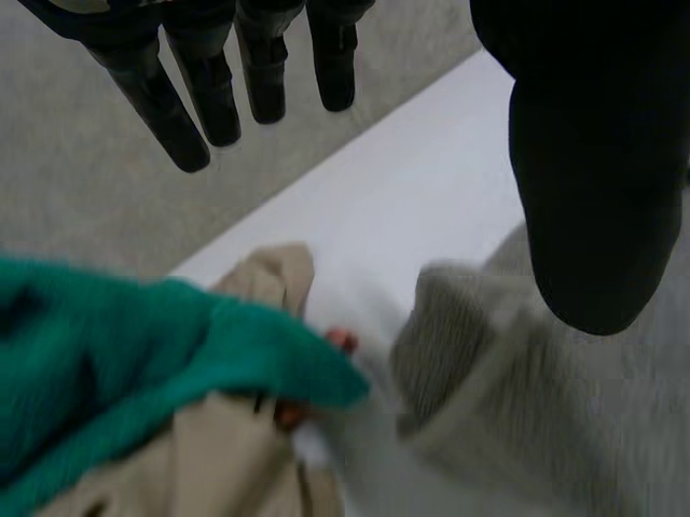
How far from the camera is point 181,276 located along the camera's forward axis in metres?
0.608

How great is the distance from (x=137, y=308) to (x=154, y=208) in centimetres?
41.9

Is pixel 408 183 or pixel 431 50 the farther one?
pixel 431 50

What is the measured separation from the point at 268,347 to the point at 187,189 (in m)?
0.446

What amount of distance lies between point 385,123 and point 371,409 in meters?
0.488

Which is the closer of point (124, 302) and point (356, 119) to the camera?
point (124, 302)

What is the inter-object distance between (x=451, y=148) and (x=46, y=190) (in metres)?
0.522

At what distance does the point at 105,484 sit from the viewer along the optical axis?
7.65 inches

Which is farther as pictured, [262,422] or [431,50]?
[431,50]

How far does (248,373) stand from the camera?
22.5 cm

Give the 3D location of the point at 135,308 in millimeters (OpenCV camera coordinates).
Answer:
(-118, 26, 236)

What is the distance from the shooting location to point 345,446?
25.7 centimetres

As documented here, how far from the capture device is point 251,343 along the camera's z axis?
24.3 cm

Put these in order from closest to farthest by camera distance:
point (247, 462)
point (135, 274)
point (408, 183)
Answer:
point (247, 462), point (408, 183), point (135, 274)

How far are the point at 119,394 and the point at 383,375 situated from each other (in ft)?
0.511

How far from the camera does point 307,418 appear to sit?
0.932 feet

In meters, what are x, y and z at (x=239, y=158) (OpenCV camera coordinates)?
(-0.156, -0.152, 0.623)

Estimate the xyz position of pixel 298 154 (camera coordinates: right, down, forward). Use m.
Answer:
(-0.074, -0.165, 0.650)

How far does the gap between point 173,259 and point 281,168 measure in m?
0.217

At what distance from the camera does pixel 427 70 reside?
0.660 meters

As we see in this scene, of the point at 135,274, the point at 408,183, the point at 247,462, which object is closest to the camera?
the point at 247,462

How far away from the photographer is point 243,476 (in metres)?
0.183

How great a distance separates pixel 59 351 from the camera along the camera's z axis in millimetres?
199
